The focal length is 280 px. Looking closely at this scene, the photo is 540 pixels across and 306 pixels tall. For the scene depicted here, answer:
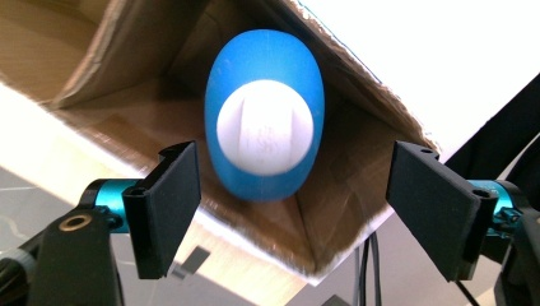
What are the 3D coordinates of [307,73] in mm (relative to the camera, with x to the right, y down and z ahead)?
(15, -31, 108)

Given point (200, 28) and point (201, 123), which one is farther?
point (200, 28)

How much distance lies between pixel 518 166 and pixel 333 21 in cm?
37.2

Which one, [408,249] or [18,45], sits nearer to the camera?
[18,45]

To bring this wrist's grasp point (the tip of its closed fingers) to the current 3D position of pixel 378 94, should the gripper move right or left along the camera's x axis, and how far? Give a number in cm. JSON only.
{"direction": "right", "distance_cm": 3.9}

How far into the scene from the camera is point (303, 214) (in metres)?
0.206

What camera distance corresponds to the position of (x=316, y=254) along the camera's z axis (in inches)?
6.49

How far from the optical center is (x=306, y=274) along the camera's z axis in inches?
6.00

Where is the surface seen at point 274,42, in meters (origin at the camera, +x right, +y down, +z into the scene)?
(0.002, -0.044, 0.109)

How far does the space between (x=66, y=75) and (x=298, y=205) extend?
0.172 meters

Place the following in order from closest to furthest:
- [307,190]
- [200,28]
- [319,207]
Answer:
[319,207], [307,190], [200,28]

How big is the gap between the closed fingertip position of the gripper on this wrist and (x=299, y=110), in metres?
0.032

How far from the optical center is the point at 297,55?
0.108 meters

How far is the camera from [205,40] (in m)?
0.260

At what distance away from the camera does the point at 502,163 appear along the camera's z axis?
408 millimetres

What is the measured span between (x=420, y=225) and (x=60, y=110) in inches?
5.70

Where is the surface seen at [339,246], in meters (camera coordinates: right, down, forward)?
(0.038, 0.052, 0.153)

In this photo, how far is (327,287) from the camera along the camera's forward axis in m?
1.235

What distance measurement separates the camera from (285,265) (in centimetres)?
15.1

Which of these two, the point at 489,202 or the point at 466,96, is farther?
the point at 466,96

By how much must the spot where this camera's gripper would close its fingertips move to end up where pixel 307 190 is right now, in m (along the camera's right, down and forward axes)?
(0.021, 0.023, 0.111)

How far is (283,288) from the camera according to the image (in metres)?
0.392

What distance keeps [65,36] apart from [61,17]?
3.9 cm

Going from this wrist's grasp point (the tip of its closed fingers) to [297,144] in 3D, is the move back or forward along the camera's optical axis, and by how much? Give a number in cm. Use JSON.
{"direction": "back", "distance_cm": 2.1}

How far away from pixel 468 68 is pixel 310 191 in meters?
0.216

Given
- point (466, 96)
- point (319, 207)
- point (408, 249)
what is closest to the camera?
point (319, 207)

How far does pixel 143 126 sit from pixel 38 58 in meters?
0.062
